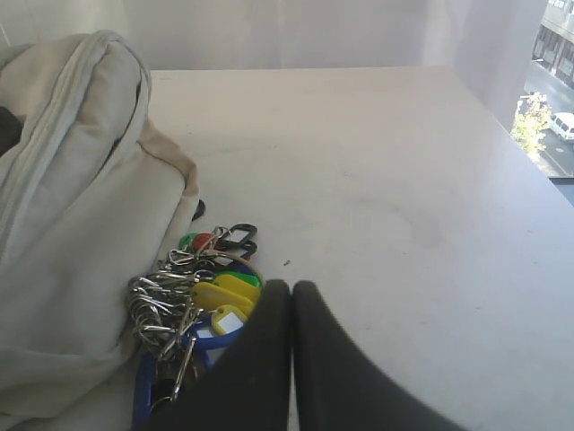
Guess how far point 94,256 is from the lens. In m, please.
Close to 0.287 m.
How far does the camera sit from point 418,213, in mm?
Approximately 396 mm.
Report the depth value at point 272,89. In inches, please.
Somewhere near 24.5 in.
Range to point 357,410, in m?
Maybe 0.063 m.
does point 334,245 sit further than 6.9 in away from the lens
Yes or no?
Yes
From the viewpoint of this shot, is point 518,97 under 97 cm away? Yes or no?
Yes
